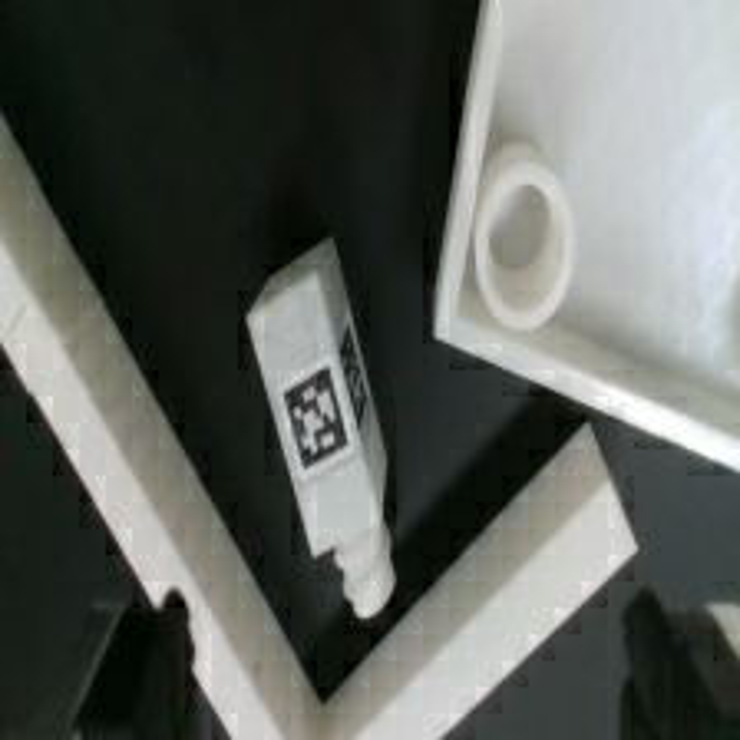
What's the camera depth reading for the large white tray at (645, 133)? 193 millimeters
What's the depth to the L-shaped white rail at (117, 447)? 215 millimeters
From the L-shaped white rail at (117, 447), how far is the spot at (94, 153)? 70 millimeters
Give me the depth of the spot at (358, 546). 213 millimeters
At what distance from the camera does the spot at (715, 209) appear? 195 millimeters
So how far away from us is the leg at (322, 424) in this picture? 201 millimeters
